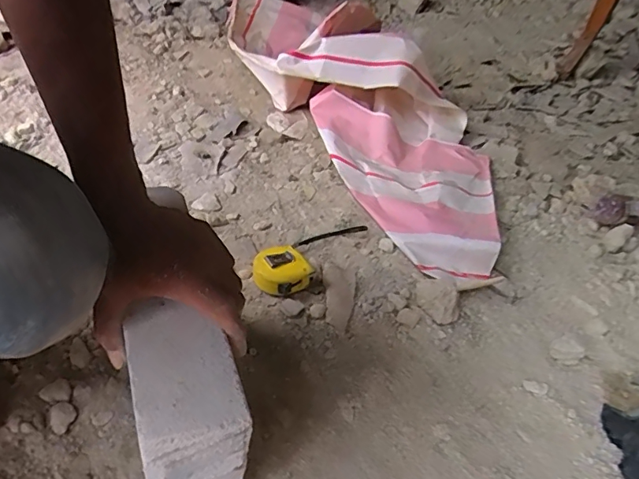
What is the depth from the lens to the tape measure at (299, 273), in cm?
71.2
